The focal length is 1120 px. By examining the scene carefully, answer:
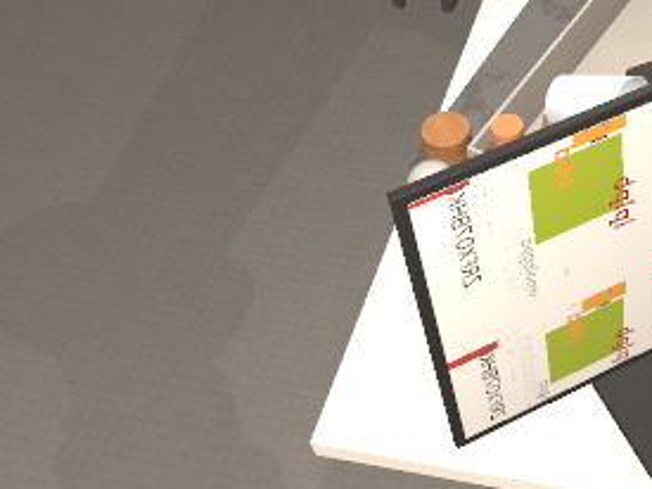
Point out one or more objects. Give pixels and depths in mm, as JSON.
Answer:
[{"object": "cylinder", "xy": [446, 136], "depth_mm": 1214}]

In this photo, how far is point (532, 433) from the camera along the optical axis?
1042 millimetres

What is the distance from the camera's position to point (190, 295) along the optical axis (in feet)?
7.960

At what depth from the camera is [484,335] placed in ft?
2.685

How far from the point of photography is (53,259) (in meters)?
2.562
